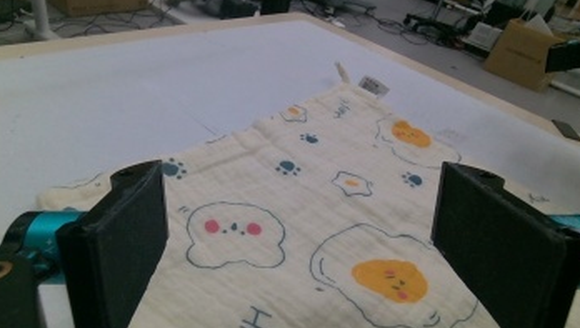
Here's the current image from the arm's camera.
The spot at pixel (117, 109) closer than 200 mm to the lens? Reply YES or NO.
NO
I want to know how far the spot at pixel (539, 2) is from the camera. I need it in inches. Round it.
115 in
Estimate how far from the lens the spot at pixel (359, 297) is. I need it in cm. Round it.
19 cm
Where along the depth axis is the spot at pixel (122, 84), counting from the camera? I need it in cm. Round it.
30 cm
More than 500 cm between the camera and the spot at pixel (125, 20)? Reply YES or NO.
NO
